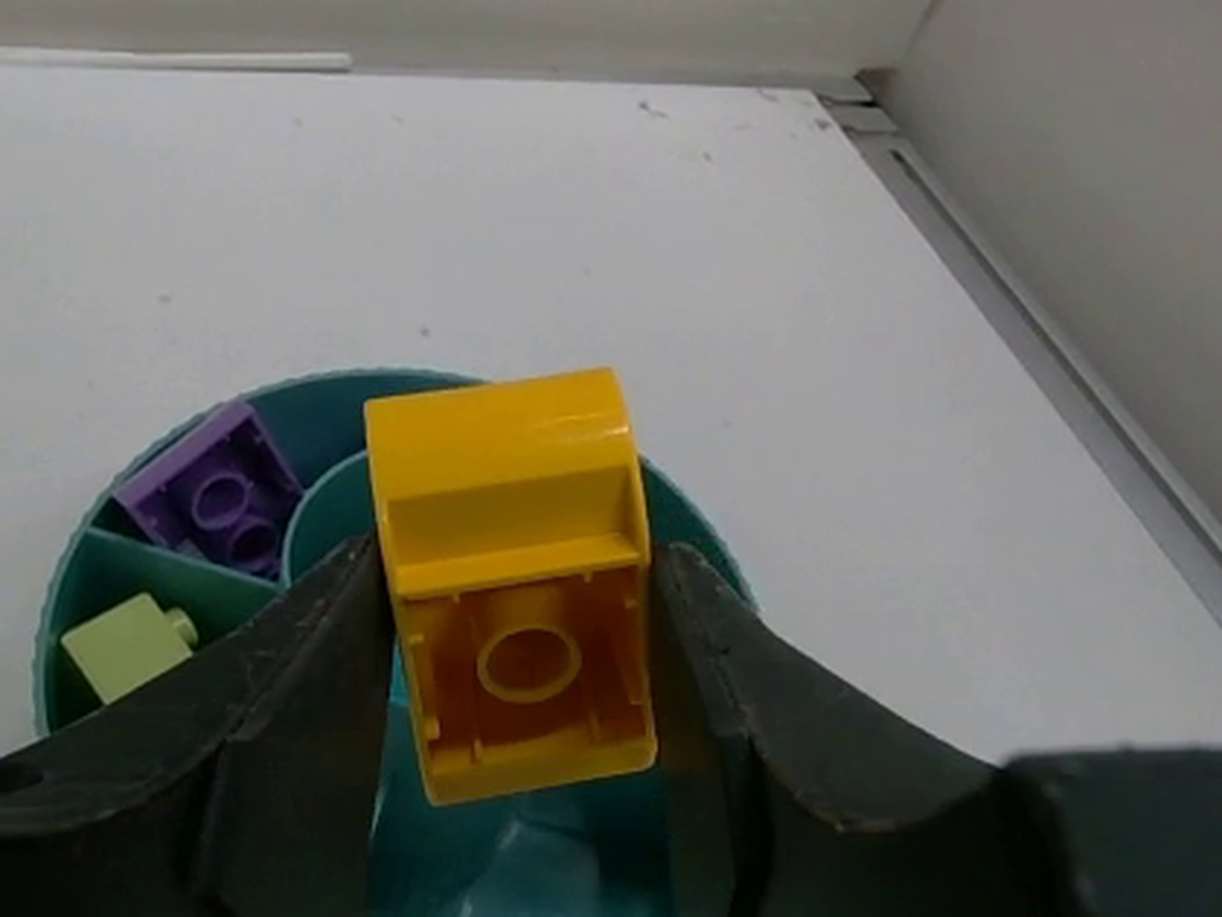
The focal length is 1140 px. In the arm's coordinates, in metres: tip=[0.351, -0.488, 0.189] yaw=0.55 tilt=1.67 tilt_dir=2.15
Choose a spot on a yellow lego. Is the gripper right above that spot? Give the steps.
Yellow lego: at (504, 484)
Going straight down, the gripper lands at: (516, 565)
Offset right in the picture ~ -0.006 m
Offset up in the picture ~ -0.002 m
Picture right, in the arm's axes = (cos(yaw), sin(yaw)) = (cos(0.55), sin(0.55)) = (0.853, 0.523)
Picture up, in the arm's axes = (-sin(yaw), cos(yaw)) = (-0.523, 0.853)
Move = offset right * picture right + offset up * picture up = -0.006 * (0.853, 0.523) + (-0.002) * (-0.523, 0.853) = (-0.004, -0.005) m
Target = tip + move = (0.351, -0.488) + (-0.004, -0.005) = (0.347, -0.493) m
Length of the move = sqrt((-0.004)**2 + (-0.005)**2) = 0.006 m
Lined up (within 0.02 m)? 0.006 < 0.02, so yes
